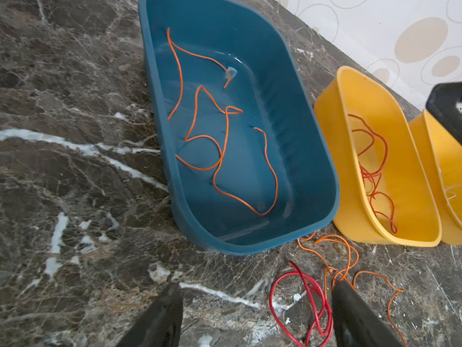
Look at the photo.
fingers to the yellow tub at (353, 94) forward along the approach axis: 33.6 centimetres.
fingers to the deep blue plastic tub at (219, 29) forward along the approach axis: 25.1 centimetres.
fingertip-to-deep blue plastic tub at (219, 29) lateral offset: 4.0 centimetres left.
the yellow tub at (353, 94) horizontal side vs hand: Right.
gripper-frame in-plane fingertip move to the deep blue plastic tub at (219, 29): 4.0 centimetres left, 10.1 centimetres up.
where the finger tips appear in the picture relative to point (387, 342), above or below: Above.
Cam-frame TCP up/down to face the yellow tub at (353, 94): Up.
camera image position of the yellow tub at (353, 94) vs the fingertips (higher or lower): Higher.
